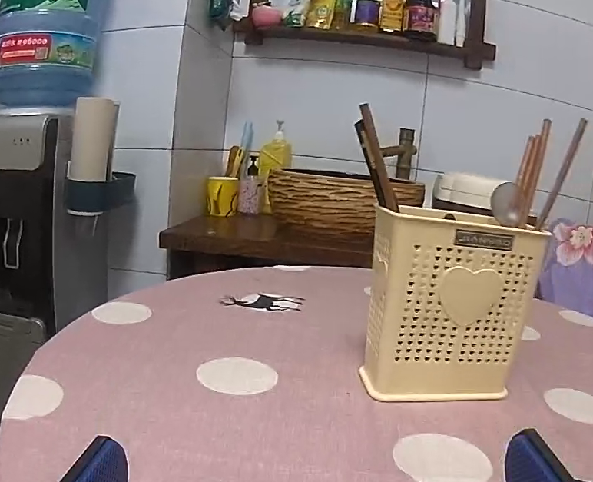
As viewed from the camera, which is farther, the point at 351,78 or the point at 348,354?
the point at 351,78

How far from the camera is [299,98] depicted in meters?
1.401

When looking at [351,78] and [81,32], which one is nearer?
[81,32]

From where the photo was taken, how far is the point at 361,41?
1297mm

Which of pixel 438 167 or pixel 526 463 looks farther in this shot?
pixel 438 167

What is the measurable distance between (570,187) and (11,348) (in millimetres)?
1625

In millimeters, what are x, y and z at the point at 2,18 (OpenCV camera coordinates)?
(-637, -508, 800)

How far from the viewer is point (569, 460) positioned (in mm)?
286

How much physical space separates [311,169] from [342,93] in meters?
0.275

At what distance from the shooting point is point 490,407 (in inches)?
14.41

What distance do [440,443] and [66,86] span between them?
3.226 feet

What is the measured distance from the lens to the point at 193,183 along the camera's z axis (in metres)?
1.234

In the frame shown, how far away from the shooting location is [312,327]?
1.740ft

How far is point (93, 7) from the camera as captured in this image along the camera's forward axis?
89.8 cm

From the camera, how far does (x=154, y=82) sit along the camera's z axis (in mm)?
1040

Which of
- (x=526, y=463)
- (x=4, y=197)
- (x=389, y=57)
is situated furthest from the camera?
(x=389, y=57)

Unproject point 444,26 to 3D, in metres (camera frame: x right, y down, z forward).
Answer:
(0.417, -0.637, 1.229)

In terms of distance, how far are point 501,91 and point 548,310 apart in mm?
895

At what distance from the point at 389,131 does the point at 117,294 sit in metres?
0.902

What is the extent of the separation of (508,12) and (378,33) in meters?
0.445

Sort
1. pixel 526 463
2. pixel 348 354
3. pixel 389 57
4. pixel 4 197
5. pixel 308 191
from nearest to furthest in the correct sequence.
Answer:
pixel 526 463 < pixel 348 354 < pixel 4 197 < pixel 308 191 < pixel 389 57

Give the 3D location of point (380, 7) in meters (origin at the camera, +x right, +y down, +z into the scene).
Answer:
(0.235, -0.690, 1.246)

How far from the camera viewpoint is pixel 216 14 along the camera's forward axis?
3.642ft
